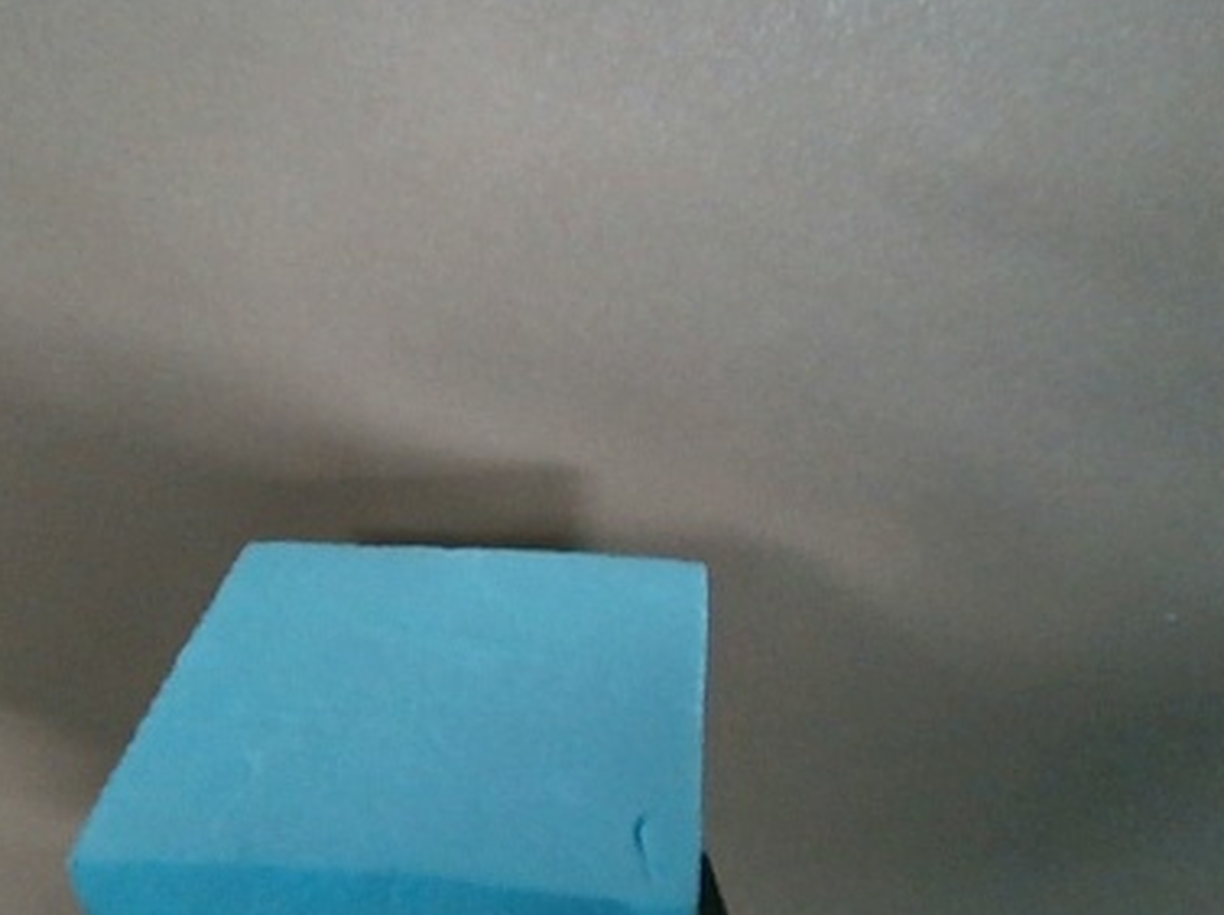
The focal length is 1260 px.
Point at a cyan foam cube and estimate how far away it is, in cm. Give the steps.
Position in the image: (387, 848)
Edge pixels: (75, 884), (692, 902)
Apparent span = √((692 − 75)² + (902 − 884)²) = 617 px
Real span ≈ 6.0 cm
Depth = focal length × real span ÷ apparent span = 1260 × 6.0 ÷ 617 = 12.3 cm
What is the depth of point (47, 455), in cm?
18.3
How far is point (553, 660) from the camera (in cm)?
14.7
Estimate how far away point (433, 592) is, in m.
0.160
